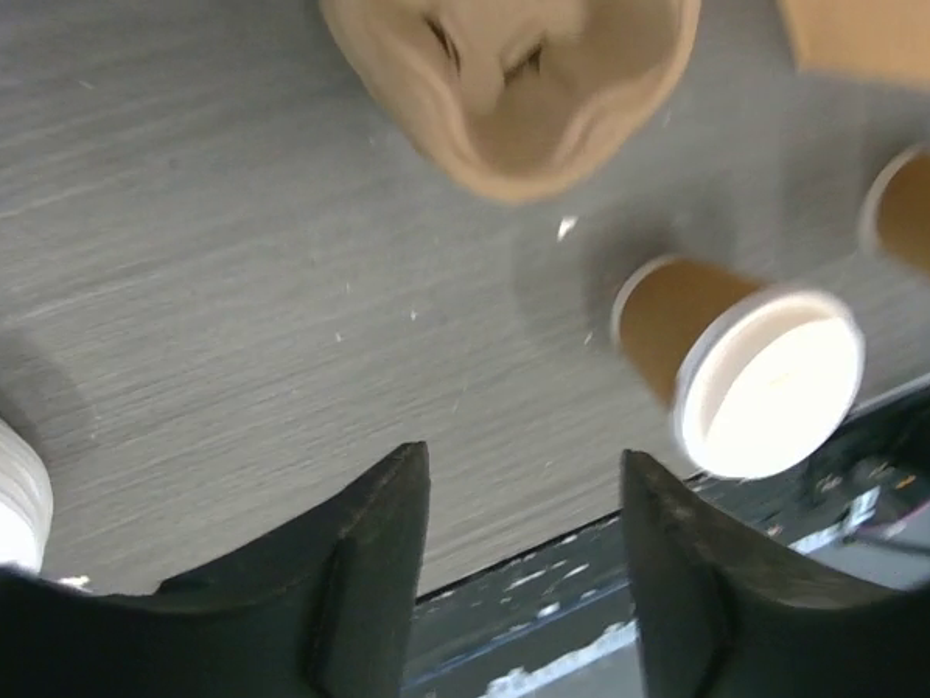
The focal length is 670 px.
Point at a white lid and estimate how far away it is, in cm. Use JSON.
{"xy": [769, 376], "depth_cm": 27.2}
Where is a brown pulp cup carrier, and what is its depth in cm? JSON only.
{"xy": [517, 84], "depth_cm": 24.2}
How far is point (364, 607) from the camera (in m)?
0.09
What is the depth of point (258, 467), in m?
0.31
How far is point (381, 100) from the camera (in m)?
0.20
